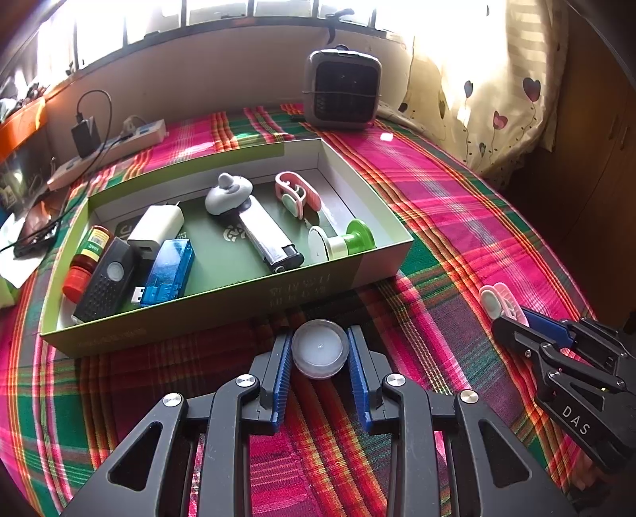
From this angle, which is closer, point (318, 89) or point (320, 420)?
point (320, 420)

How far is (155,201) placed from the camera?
0.185m

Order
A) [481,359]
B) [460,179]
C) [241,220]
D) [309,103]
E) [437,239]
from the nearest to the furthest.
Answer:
[481,359] < [241,220] < [437,239] < [460,179] < [309,103]

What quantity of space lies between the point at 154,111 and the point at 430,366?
613mm

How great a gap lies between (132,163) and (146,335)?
0.292 meters

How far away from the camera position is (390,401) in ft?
0.234

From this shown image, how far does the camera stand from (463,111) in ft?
1.279

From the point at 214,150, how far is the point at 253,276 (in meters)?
0.216

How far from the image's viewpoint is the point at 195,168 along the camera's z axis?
7.25 inches

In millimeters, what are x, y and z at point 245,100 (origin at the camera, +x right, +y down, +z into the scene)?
(-154, -361, 415)

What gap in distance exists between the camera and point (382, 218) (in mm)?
159

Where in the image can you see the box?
[223, 314]

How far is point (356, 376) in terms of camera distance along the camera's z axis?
0.087 meters

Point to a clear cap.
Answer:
[320, 352]

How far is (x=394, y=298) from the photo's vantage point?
0.150 m

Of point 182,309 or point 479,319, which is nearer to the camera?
point 182,309

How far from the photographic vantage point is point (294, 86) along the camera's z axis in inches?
16.61

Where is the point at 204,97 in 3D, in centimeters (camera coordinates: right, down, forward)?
(-23.6, -36.1, 37.8)

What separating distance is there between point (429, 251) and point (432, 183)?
0.416 ft
